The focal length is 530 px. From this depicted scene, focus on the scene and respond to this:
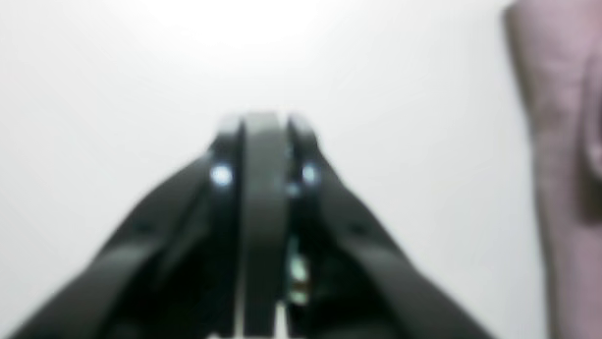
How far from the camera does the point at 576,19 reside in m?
0.208

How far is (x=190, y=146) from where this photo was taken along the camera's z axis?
0.676 ft

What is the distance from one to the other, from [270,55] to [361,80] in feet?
0.121

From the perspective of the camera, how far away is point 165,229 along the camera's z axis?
0.280 ft

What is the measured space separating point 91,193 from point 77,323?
0.149 m

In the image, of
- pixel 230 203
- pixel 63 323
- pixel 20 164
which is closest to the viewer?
pixel 63 323

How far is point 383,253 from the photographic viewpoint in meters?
0.085

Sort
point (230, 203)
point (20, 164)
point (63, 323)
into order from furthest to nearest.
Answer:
point (20, 164), point (230, 203), point (63, 323)

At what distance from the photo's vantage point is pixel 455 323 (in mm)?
71

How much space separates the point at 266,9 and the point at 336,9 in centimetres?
2.7

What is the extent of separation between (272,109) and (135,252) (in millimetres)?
135

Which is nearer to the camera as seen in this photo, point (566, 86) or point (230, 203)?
point (230, 203)

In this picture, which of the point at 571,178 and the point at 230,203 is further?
the point at 571,178

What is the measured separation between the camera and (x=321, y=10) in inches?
8.36

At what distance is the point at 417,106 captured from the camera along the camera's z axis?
21.3cm

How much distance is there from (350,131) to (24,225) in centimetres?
13.3

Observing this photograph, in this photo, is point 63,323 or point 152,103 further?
point 152,103

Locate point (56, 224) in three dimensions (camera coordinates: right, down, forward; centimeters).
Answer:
(-9.6, 2.2, 20.1)

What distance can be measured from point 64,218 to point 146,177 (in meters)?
0.036

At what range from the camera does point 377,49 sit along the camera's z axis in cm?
21.3

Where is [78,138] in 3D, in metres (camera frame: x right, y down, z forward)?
(-0.088, -0.012, 0.203)

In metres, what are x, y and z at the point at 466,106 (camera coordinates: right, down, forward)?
(0.063, -0.024, 0.214)

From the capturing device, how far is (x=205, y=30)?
0.209 meters
